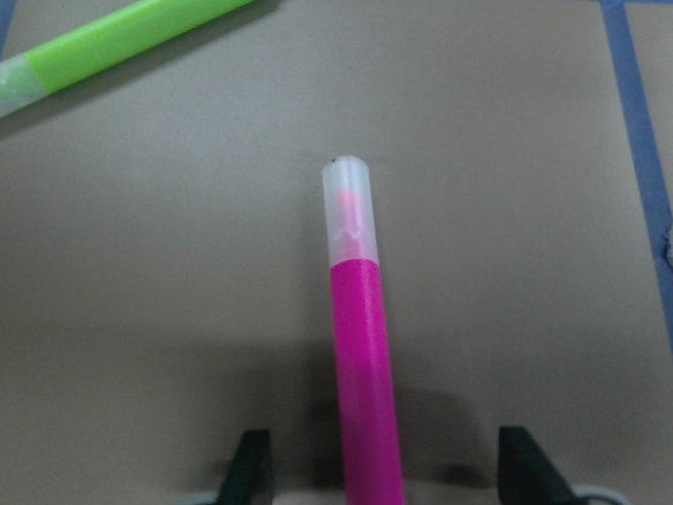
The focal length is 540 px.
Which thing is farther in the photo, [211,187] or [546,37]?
[546,37]

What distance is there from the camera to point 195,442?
152 millimetres

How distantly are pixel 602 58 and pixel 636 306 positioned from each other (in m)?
0.098

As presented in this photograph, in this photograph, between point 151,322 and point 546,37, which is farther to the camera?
point 546,37

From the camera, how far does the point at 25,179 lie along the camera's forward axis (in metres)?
0.181

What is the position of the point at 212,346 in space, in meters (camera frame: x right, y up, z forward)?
(-0.037, -0.028, 0.162)

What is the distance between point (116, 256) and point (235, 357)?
5.1 cm

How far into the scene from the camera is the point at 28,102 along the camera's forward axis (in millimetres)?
186

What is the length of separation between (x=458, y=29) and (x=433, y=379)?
0.443 feet

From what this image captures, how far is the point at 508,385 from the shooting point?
0.159m

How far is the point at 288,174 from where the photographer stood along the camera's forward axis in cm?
18.4

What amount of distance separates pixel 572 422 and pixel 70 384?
147 millimetres

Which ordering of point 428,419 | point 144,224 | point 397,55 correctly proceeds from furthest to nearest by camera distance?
1. point 397,55
2. point 144,224
3. point 428,419

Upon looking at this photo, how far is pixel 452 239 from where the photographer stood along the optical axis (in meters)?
0.176

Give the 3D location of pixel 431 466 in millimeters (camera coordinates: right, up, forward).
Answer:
(27, -61, 151)

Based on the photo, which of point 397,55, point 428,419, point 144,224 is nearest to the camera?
point 428,419

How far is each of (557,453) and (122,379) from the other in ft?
0.420

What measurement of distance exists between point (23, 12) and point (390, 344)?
187 mm

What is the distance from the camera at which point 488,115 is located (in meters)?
0.194

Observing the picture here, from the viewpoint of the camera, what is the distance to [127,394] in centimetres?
15.6

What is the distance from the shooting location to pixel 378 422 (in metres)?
0.144

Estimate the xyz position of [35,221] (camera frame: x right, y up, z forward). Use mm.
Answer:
(-98, 10, 175)

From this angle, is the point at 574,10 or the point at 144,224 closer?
the point at 144,224
